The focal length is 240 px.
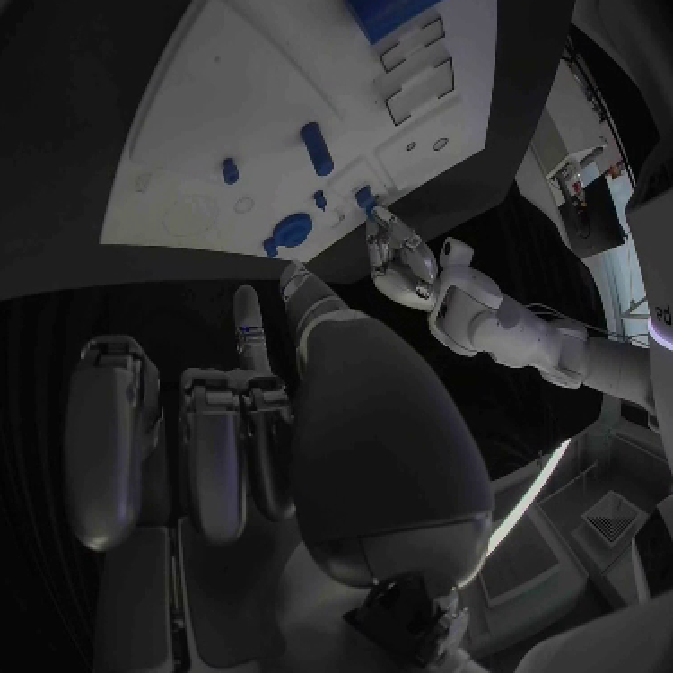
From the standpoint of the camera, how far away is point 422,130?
0.237 meters

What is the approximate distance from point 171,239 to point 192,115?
6.23 inches

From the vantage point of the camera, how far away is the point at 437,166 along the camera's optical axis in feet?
1.079

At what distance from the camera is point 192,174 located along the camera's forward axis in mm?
161

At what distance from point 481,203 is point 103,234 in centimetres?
80.3

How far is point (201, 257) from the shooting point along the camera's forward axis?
0.311m

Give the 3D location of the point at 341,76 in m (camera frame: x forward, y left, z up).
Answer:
(0.153, -0.011, 0.168)

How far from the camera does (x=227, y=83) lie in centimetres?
10.9

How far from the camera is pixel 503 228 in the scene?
112.8cm

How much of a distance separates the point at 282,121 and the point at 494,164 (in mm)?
445

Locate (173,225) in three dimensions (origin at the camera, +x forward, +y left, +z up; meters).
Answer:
(0.214, 0.175, 0.101)

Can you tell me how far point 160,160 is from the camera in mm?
129

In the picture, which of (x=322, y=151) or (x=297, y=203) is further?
(x=297, y=203)

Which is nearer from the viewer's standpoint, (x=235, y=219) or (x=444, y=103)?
(x=444, y=103)

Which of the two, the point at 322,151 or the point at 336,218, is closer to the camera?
the point at 322,151

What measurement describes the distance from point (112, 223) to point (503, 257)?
148.7 centimetres

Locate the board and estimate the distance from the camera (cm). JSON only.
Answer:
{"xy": [289, 79], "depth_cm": 12.9}

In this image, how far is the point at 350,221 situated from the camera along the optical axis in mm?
420
